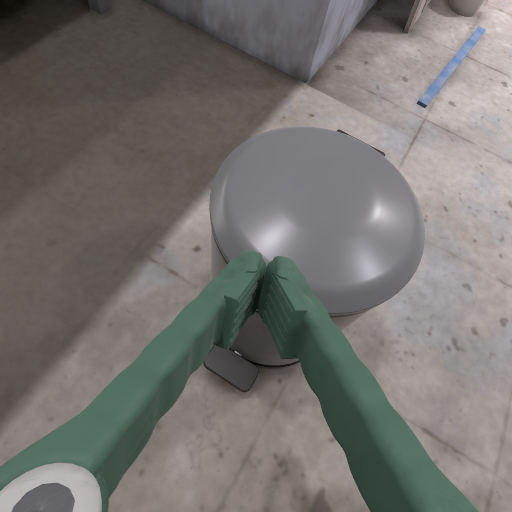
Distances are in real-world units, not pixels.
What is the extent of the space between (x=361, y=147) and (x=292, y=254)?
177mm

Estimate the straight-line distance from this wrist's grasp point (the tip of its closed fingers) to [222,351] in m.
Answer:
0.48

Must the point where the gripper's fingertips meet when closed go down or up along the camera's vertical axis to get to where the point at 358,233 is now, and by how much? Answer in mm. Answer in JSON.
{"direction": "up", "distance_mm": 36}

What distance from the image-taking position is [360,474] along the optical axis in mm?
95

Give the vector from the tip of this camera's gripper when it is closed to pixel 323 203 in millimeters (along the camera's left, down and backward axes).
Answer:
(-67, -67, -187)

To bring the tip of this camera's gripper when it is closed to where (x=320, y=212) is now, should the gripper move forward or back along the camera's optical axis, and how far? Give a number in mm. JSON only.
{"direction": "forward", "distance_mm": 182}

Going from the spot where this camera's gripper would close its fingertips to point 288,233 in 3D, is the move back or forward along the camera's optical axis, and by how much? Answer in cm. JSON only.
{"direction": "forward", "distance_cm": 17.3}

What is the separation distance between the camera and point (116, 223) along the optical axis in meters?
0.76

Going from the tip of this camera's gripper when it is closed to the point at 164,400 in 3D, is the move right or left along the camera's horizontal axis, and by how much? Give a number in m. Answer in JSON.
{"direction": "left", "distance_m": 0.029}

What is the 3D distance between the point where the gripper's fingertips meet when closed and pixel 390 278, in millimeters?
224

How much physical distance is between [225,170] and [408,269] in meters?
0.23

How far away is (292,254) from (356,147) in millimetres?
172

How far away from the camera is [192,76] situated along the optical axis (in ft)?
3.25

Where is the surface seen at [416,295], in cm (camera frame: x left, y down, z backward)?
(-35.2, 8.7, -77.1)

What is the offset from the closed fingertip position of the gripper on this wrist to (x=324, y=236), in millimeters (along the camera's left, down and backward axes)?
(-65, -32, -173)

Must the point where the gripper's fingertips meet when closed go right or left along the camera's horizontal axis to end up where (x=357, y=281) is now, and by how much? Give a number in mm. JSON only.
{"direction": "right", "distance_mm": 97}

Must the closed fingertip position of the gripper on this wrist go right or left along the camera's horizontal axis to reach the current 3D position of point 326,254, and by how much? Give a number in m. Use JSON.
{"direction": "right", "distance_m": 0.066}

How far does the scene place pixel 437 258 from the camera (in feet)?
2.69

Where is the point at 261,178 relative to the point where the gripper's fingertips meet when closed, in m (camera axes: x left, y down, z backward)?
(-0.003, -0.096, -0.200)

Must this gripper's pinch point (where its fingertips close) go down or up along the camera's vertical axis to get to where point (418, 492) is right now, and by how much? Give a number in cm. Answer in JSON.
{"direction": "down", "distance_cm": 4.0}
